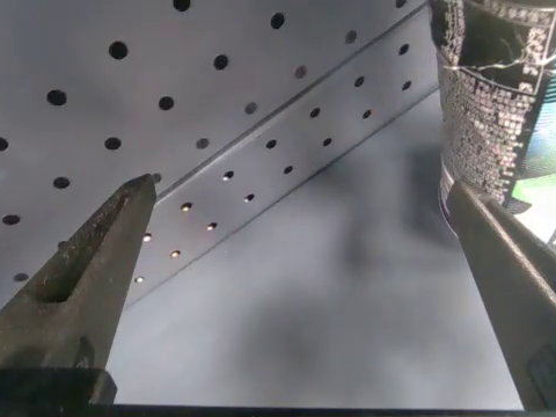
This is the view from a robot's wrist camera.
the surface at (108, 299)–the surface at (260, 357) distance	4 inches
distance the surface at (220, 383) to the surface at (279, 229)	3 inches
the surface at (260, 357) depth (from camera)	7 inches
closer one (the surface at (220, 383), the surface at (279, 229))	the surface at (220, 383)
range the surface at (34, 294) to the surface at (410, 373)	6 inches
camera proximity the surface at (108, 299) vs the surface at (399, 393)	the surface at (108, 299)
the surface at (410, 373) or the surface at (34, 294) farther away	the surface at (410, 373)
